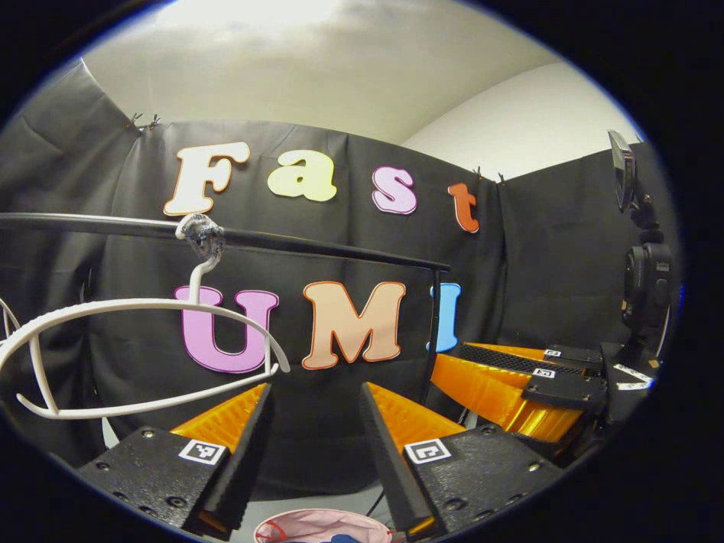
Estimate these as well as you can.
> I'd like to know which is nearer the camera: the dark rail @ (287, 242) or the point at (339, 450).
dark rail @ (287, 242)
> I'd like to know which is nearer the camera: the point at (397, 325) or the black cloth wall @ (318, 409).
black cloth wall @ (318, 409)
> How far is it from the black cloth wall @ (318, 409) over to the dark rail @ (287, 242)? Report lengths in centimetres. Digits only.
61.1
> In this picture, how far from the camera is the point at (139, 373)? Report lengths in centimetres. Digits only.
42.4
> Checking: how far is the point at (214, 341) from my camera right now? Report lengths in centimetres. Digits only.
55.3
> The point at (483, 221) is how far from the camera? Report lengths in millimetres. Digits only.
1071
